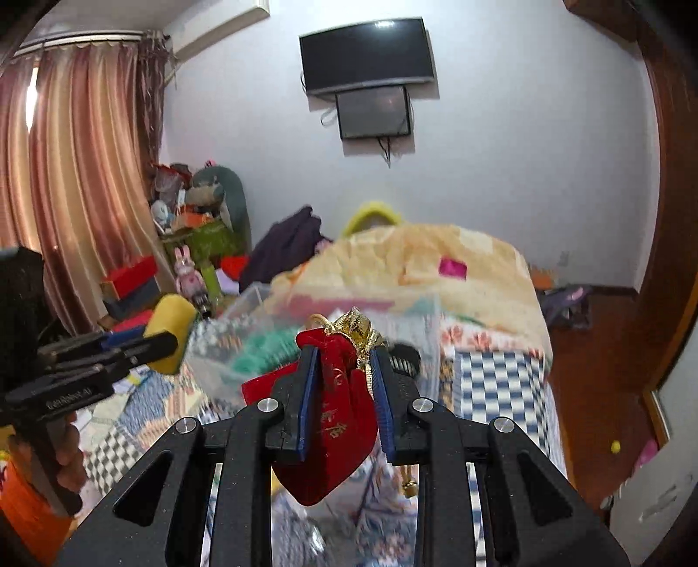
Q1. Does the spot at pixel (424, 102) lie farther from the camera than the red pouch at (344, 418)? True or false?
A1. True.

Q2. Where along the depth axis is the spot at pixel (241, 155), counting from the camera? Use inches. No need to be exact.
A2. Looks like 64 in.

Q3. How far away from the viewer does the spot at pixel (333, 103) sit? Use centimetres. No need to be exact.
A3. About 131 cm from the camera.

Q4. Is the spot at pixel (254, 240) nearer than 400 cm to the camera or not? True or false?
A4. True.

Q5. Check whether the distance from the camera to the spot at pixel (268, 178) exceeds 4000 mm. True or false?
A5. False.

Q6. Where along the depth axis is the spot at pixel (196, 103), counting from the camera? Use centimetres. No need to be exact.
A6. Estimated at 147 cm.

